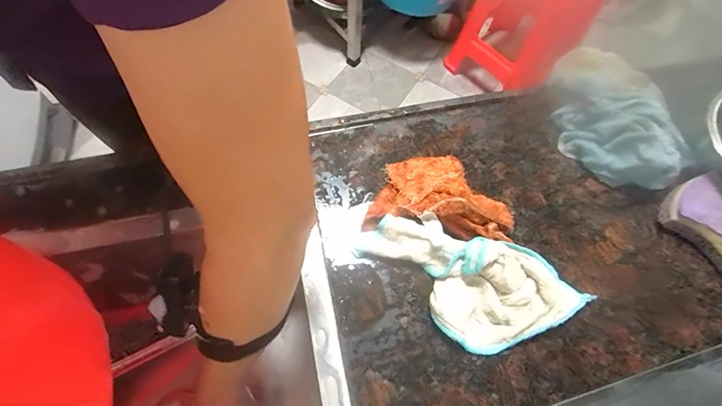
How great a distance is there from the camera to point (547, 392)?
1.043ft

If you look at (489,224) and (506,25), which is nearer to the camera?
(489,224)

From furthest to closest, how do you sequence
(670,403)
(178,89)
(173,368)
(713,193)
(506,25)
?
(506,25)
(173,368)
(713,193)
(670,403)
(178,89)

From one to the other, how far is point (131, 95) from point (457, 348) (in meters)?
0.308

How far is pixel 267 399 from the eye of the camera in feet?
1.581

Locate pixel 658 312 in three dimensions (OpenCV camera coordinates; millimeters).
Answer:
(284, 104, 353)

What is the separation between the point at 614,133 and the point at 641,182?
62mm

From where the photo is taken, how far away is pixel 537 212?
1.285 ft

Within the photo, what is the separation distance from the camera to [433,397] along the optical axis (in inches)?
12.28

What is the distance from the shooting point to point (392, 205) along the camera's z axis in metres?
0.374

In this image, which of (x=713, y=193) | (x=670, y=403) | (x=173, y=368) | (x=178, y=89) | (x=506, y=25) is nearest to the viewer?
(x=178, y=89)

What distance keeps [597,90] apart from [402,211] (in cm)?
25.9

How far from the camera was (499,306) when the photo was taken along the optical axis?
336 millimetres

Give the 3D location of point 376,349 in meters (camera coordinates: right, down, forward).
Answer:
(0.014, 0.130, 0.328)

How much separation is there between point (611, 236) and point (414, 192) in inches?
8.30

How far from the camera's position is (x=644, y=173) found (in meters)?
0.387

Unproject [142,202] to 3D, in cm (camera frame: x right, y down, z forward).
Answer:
(-22.4, -0.1, 37.9)

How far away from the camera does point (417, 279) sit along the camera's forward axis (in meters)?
0.358

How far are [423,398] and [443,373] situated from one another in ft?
0.087

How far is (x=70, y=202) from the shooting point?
0.371m

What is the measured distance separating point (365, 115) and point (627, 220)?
304 mm

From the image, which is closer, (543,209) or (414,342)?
(414,342)

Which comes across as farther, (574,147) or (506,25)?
(506,25)
